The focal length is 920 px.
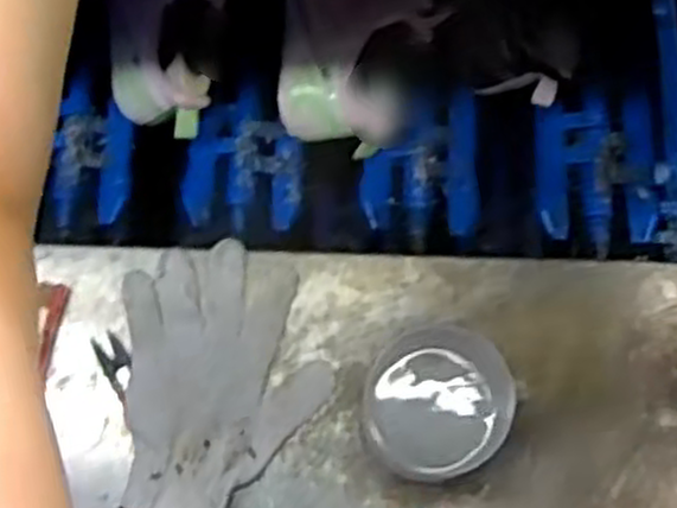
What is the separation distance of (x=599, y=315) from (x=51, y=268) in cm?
41.1

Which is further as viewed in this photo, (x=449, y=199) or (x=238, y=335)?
(x=449, y=199)

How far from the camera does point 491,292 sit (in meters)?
0.681

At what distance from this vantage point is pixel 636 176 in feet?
2.463

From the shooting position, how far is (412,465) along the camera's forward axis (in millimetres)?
615

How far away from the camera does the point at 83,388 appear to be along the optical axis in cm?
66.1

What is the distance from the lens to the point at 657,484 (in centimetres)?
64.3

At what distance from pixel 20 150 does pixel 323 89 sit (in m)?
0.451

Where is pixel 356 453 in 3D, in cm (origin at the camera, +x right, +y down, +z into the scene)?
(1.3, 14.2, 64.9)

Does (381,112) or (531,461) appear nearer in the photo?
(531,461)

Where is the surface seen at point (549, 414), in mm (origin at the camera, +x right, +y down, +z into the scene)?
(150, 114, 654)

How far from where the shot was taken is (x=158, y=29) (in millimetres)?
715

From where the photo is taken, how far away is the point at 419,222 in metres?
0.732

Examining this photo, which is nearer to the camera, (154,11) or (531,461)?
(531,461)

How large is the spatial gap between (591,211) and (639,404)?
15.9cm

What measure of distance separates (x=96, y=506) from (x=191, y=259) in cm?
19.0

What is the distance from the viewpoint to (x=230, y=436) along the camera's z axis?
2.110 ft

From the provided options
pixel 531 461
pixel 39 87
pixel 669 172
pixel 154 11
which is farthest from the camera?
pixel 669 172

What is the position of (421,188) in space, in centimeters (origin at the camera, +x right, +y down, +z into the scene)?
(6.6, -5.2, 73.4)

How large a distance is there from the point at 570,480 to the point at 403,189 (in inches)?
10.07

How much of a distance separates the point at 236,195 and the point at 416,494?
27.1 centimetres

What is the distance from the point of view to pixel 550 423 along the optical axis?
652mm

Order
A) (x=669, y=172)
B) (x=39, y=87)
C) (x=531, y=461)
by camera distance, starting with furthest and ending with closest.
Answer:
(x=669, y=172), (x=531, y=461), (x=39, y=87)
